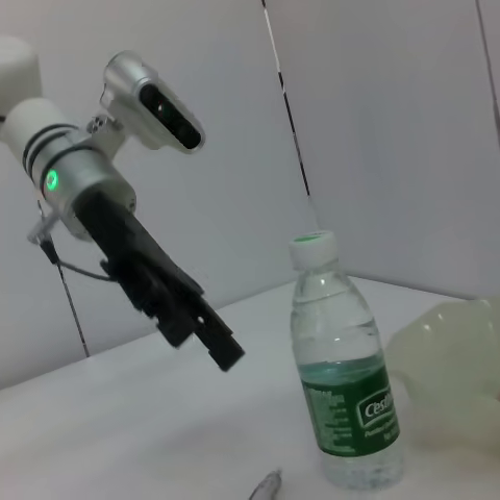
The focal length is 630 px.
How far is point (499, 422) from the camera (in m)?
0.41
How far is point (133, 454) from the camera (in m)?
0.58
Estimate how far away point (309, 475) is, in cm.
47.1
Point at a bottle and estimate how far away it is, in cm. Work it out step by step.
Location: (345, 402)
Opposite edges: (298, 371), (382, 352)
Size in pixels = √((382 - 298)² + (371 - 352)²) = 86 px
Physical size ≈ 5.9 cm
Distance = focal length · physical size / size in pixels = 630 · 5.9 / 86 = 43.2 cm
